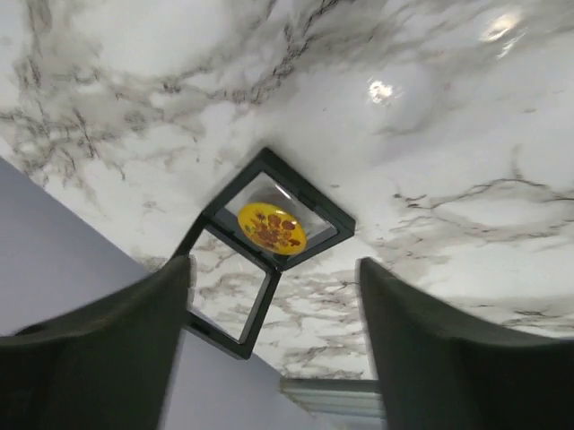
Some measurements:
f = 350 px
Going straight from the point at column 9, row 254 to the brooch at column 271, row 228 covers 0.226 m.
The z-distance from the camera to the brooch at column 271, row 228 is 0.208 m.
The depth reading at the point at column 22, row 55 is 0.186 m.
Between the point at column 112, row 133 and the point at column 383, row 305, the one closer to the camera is the point at column 383, row 305.
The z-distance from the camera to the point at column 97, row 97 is 0.192 m.
